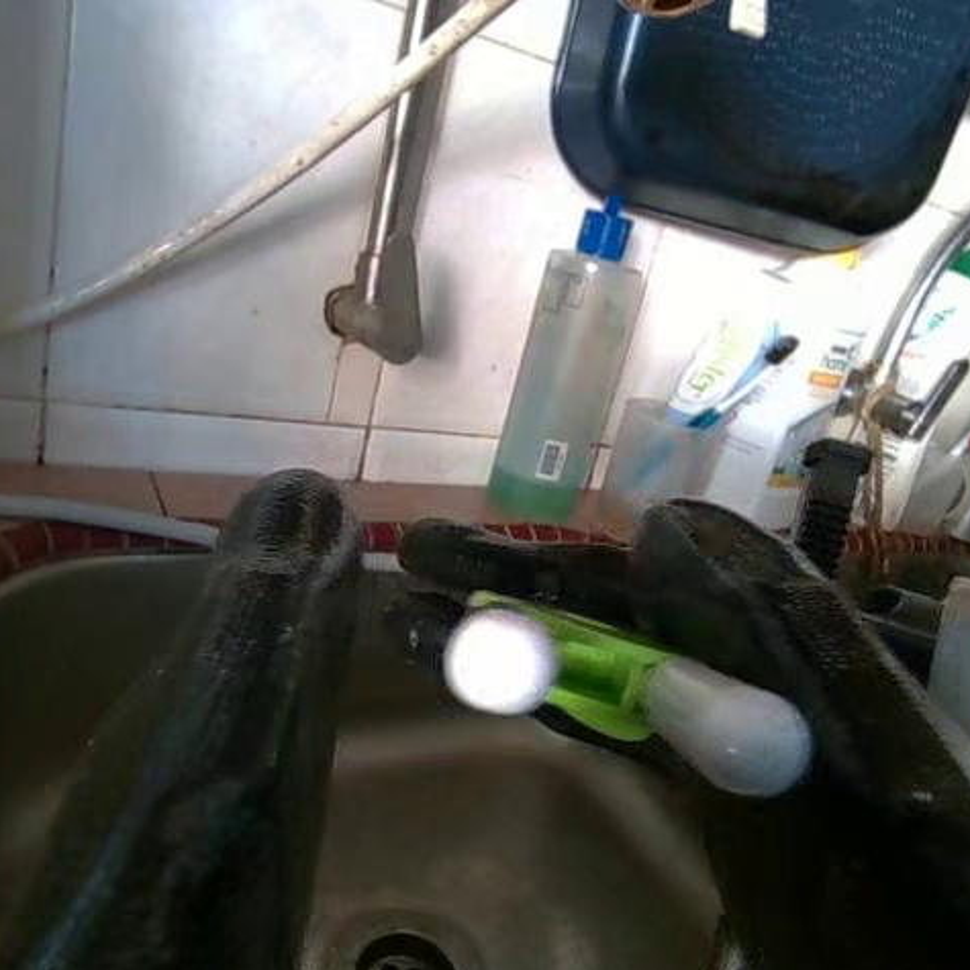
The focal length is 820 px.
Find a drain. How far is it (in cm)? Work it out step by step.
Pixel: (399, 954)
Opposite edges: (360, 955), (446, 955)
Size in pixels = 446 - 360 = 86 px
Actual size ≈ 4.4 cm
Distance = focal length × actual size / size in pixels = 820 × 4.4 / 86 = 42.0 cm
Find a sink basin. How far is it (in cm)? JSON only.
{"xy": [499, 848], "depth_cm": 49.0}
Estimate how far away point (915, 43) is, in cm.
50.1
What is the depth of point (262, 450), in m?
0.509
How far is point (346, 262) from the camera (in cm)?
49.0
